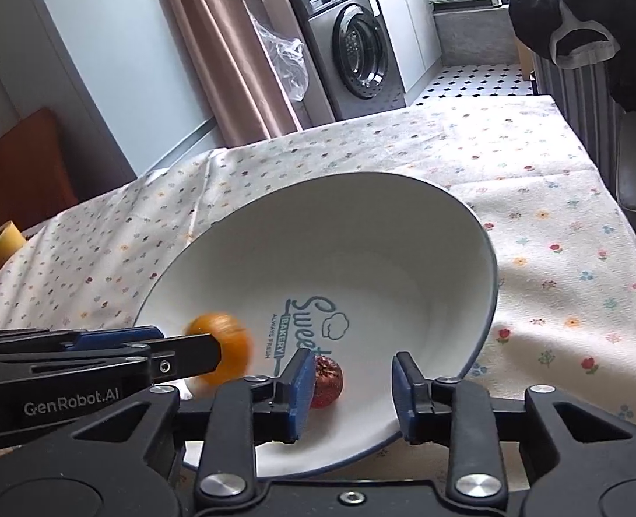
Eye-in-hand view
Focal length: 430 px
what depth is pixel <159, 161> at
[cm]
111.1 centimeters

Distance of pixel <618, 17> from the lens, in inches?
26.7 inches

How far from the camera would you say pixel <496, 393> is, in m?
0.177 meters

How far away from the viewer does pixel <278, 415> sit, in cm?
9.4 centimeters

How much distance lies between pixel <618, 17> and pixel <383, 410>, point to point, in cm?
100.2 centimeters

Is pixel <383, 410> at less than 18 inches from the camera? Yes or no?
yes

